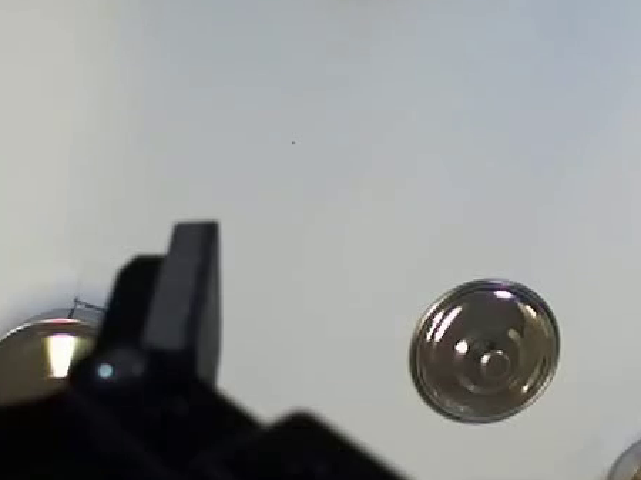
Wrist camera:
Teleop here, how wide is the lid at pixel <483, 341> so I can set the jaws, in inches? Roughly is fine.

4 in

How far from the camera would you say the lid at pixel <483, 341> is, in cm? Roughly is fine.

64 cm

